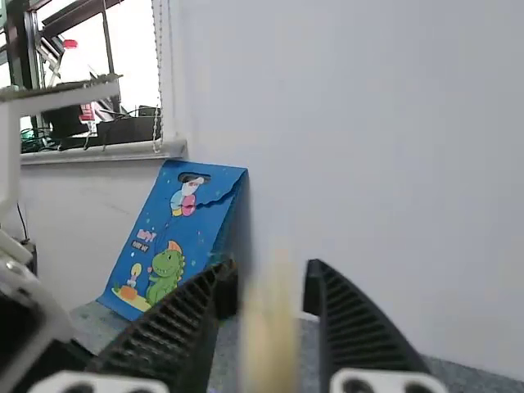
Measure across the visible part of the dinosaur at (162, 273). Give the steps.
Physical size ≈ 7.8 cm
Opposite edges: (146, 291), (181, 254)
Size in pixels = √((181 − 146)² + (291 − 254)²) = 51 px
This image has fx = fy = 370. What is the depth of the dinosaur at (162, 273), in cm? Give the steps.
Depth = focal length × physical size / size in pixels = 370 × 7.8 / 51 = 56.6 cm
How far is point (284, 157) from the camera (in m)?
0.524
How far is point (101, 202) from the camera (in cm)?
80.3
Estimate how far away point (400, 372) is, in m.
0.080
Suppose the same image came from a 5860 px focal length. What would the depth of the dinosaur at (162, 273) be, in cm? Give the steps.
Depth = focal length × physical size / size in pixels = 5860 × 7.8 / 51 = 896.2 cm
